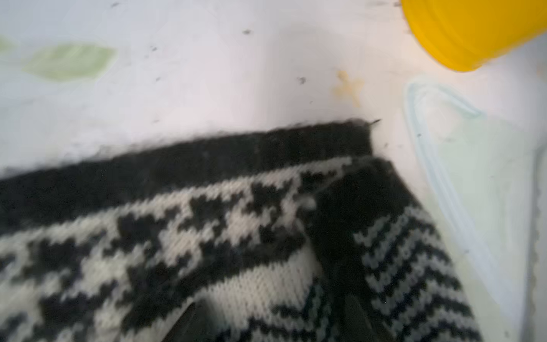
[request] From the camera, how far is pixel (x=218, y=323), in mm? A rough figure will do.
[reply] 98 millimetres
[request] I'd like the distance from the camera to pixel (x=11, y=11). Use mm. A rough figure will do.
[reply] 99 millimetres
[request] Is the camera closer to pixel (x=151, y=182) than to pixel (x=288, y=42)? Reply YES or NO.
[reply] YES
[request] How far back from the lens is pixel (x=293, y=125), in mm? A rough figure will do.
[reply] 134 millimetres
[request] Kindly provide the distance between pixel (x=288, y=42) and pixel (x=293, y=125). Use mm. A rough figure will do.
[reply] 46 millimetres
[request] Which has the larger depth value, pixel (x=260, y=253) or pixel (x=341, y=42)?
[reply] Pixel (x=341, y=42)
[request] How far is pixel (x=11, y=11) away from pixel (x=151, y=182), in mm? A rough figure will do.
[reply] 85 millimetres
